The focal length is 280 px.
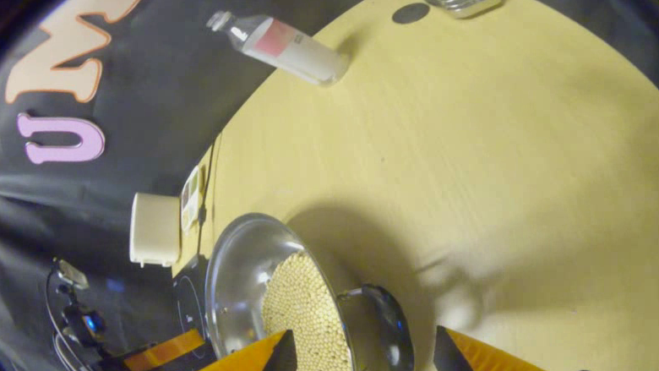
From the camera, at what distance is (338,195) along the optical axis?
29.6 cm

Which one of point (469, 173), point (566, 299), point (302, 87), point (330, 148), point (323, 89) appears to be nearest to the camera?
point (566, 299)

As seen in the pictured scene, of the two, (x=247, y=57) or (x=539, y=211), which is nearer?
(x=539, y=211)

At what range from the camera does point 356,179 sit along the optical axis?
281mm

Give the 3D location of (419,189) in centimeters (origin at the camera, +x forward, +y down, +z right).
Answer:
(22.7, 0.3, 7.8)

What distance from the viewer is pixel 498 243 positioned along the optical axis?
0.544 feet

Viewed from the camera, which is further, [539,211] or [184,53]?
[184,53]

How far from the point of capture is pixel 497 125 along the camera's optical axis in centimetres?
18.9

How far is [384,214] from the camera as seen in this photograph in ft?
0.808

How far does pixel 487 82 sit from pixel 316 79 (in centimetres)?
21.9

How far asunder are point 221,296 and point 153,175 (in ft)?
1.849

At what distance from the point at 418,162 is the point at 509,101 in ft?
0.347

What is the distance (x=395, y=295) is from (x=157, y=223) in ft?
2.517

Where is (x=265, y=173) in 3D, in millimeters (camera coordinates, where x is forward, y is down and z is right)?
(421, -23, -101)

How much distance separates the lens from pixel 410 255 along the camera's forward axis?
0.709 feet

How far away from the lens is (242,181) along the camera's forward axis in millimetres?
475

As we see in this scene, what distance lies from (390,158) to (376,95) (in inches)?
3.80

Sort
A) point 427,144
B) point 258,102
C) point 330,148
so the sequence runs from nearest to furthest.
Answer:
point 427,144, point 330,148, point 258,102

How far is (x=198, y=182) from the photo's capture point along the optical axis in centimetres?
63.6

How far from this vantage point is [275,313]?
1.035 ft

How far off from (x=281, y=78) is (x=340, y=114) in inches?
8.98

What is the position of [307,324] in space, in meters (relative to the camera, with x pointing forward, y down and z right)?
(0.271, 0.177, -0.029)

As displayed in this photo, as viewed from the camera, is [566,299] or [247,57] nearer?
[566,299]
